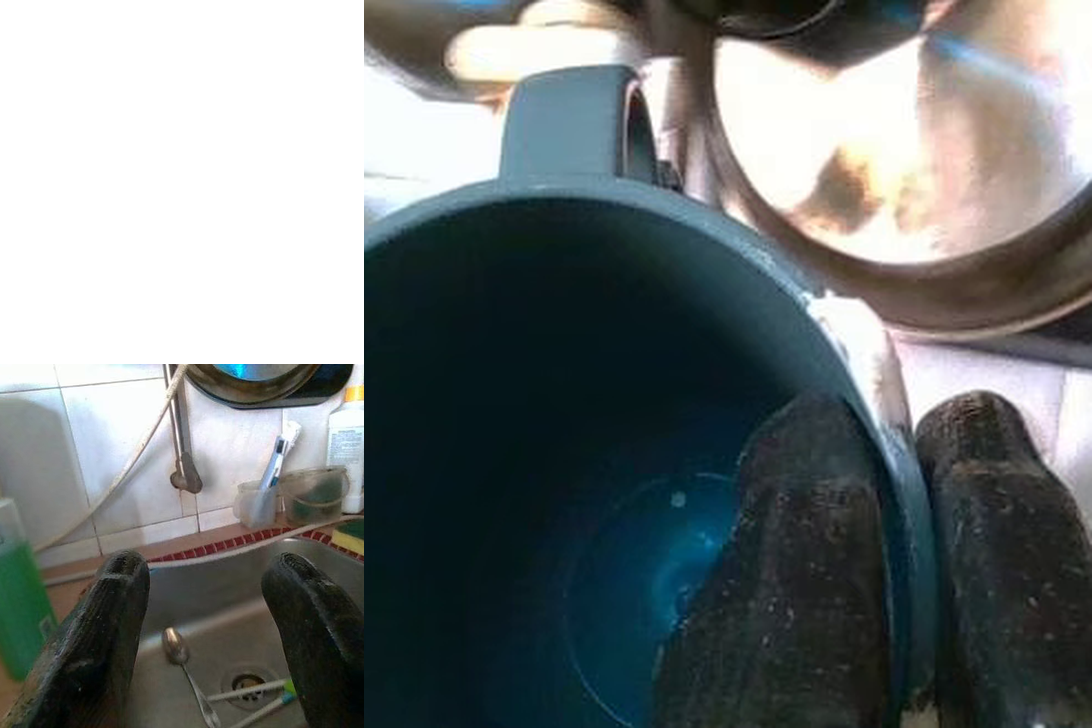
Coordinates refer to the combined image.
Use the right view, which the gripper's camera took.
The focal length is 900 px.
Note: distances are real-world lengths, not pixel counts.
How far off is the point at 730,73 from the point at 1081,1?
0.166 metres

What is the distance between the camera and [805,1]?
1.374 ft

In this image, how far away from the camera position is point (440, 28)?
0.433 meters

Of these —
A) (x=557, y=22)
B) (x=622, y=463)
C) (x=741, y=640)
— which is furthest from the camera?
(x=557, y=22)

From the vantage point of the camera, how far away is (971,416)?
8.7cm

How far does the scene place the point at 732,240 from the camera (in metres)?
0.091

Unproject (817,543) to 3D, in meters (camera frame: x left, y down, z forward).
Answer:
(-0.007, 0.013, 0.066)

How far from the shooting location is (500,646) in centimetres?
15.1

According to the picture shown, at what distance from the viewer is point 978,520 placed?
6.9 centimetres

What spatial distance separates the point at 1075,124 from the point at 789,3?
14.4cm

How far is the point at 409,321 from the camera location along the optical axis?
0.356 ft

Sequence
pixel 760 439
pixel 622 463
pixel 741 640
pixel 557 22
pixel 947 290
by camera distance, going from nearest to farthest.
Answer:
pixel 741 640
pixel 760 439
pixel 622 463
pixel 557 22
pixel 947 290

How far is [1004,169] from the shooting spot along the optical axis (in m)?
0.391

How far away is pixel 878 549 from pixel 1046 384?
17.24 inches

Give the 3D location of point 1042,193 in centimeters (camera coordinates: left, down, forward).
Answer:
(-13.8, -7.5, 38.3)

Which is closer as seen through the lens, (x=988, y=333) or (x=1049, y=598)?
(x=1049, y=598)

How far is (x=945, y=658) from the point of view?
68mm

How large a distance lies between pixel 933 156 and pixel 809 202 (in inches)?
2.48

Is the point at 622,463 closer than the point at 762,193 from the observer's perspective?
Yes

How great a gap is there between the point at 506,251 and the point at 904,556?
57 mm

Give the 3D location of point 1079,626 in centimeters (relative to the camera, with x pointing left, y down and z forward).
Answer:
(-2.4, 1.8, 5.8)

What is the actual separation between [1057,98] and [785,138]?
12.8 cm

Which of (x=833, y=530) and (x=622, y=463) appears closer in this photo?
(x=833, y=530)
